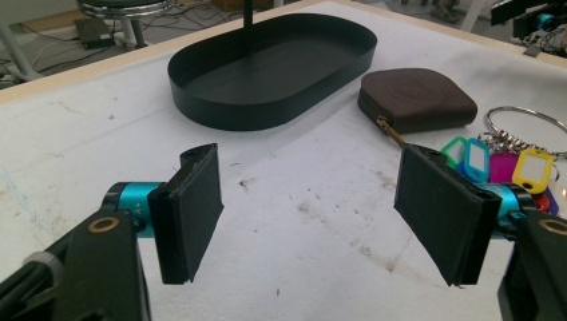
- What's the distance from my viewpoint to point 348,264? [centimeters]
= 18.4
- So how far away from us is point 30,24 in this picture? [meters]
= 1.789
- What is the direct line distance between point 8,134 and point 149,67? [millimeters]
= 158
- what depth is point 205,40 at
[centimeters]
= 34.5
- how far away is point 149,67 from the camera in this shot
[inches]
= 14.1
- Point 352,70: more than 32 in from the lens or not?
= no
